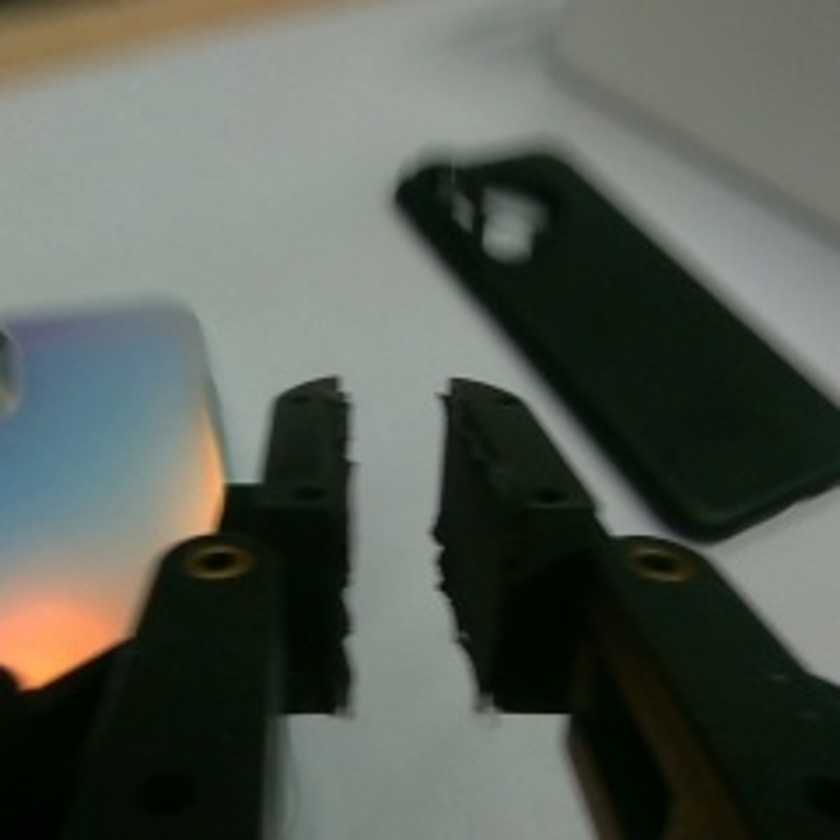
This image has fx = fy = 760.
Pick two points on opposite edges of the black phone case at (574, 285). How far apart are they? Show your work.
Physical span ~ 15.5 cm
Endpoints: (455, 166), (792, 503)
Span in the image = sqrt((792 - 455)**2 + (503 - 166)**2) = 477 px
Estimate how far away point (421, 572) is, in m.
0.185
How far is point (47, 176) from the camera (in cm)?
26.6
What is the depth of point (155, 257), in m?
0.245
